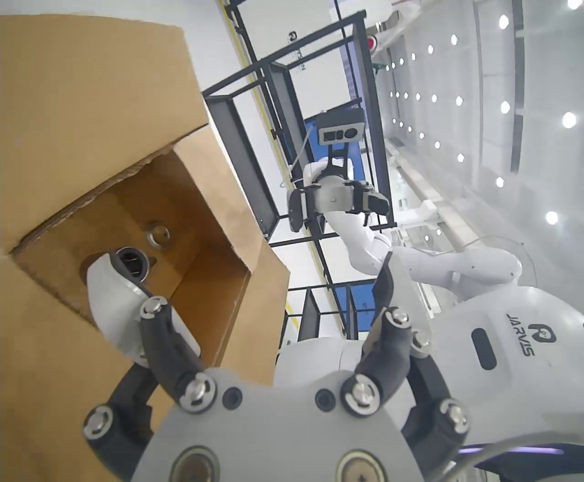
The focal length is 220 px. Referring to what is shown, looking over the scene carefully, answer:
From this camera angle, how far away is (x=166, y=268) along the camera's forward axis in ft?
1.305

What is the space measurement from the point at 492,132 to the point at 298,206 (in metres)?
5.262

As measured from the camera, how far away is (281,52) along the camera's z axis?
713 mm

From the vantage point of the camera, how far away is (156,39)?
214 mm

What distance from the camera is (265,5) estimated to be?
2175 mm

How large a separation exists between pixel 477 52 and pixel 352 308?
189.72 inches

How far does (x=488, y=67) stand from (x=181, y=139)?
5.339 meters

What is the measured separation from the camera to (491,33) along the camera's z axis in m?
2.860

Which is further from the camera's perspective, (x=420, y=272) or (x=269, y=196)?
(x=269, y=196)

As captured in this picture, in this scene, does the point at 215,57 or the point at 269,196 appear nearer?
the point at 269,196

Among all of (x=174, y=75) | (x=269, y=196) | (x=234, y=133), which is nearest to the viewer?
(x=174, y=75)

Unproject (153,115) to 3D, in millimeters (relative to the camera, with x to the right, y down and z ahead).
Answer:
(-129, -133, 216)

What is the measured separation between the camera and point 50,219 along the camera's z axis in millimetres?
140

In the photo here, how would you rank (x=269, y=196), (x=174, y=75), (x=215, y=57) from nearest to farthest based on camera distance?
(x=174, y=75) < (x=269, y=196) < (x=215, y=57)

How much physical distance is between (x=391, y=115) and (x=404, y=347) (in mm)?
6817

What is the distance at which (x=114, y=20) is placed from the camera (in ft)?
0.544

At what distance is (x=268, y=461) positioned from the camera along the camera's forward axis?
4.4 centimetres

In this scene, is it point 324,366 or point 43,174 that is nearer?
point 43,174

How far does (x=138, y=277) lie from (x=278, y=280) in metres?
0.261

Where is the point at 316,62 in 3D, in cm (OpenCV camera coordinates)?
(40.7, -200.0, 230.7)

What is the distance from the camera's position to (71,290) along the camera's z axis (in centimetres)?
25.9

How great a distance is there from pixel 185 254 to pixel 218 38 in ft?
8.556

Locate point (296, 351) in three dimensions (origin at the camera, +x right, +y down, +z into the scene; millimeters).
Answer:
(44, 266, 540)
